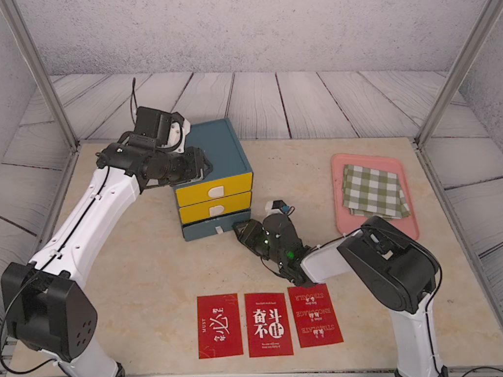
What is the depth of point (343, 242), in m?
0.596
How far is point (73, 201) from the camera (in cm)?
109.0
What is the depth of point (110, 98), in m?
1.151
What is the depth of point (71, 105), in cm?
116.3
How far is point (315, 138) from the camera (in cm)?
126.6
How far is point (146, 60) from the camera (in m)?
1.050
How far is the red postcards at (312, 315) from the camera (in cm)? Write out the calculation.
True size: about 10.0 cm
Endpoints: (292, 320), (333, 310)
Apparent size = sqrt((333 - 292)^2 + (320 - 310)^2) = 42 px
Focal length: about 370 px
Depth = focal length * true size / apparent size = 370 * 10.0 / 42 = 88.1 cm
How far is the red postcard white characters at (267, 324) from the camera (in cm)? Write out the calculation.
True size: about 10.1 cm
Endpoints: (245, 326), (289, 322)
Apparent size = sqrt((289 - 245)^2 + (326 - 322)^2) = 44 px
Depth = focal length * true size / apparent size = 370 * 10.1 / 44 = 84.9 cm
